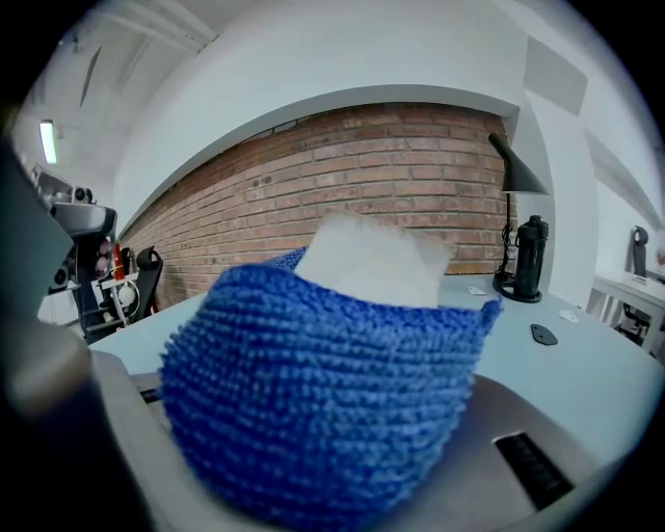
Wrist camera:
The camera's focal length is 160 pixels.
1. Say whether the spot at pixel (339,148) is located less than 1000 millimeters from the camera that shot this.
Yes
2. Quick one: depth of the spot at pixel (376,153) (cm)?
Maybe 49.6 centimeters.
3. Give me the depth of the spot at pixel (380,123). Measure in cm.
About 46.2 centimeters.
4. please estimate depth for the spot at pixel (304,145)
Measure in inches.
21.8 inches from the camera.
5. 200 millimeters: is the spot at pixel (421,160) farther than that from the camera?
Yes
